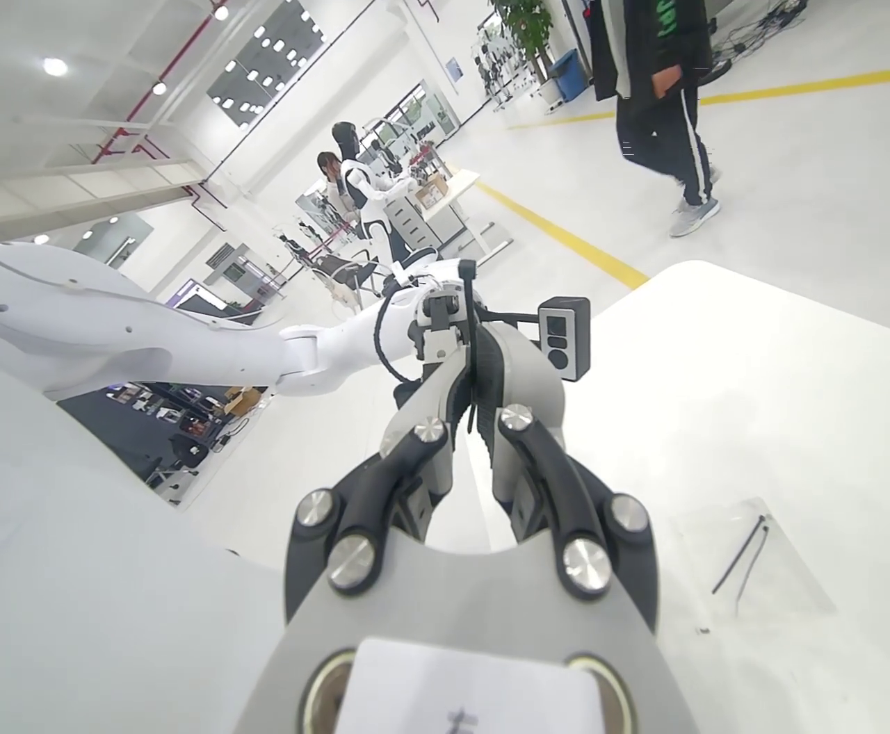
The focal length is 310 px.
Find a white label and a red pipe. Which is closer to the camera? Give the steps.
White label: at (403, 687), depth ≈ 4.5 cm
Red pipe: at (134, 110), depth ≈ 468.5 cm
Depths: 4.5 < 468.5
Answer: white label
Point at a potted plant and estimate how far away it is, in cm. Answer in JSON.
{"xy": [526, 19], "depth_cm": 401.9}
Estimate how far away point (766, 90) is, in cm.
201.7
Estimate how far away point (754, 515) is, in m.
0.342
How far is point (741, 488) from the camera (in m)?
0.363
